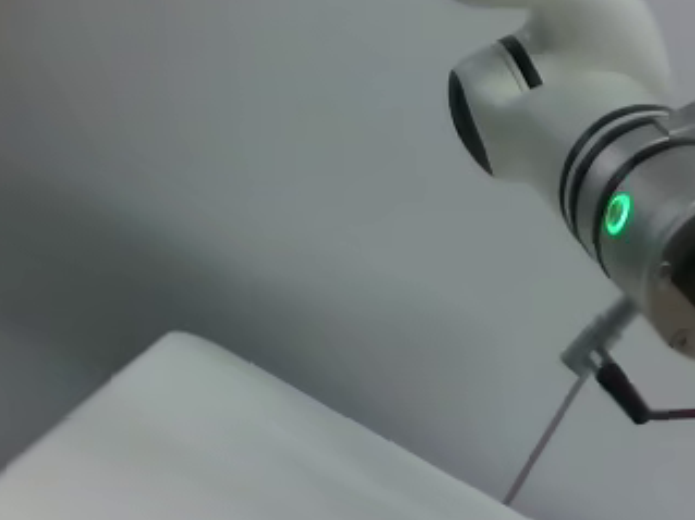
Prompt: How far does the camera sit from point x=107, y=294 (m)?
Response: 0.817 m.

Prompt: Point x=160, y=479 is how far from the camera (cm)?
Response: 59.9 cm.

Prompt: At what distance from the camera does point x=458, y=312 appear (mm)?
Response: 795 mm.

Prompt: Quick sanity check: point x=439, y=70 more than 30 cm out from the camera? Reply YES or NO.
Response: YES.

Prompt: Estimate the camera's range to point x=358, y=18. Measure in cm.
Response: 77.3 cm.

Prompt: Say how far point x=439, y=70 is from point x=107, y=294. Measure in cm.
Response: 24.5 cm.

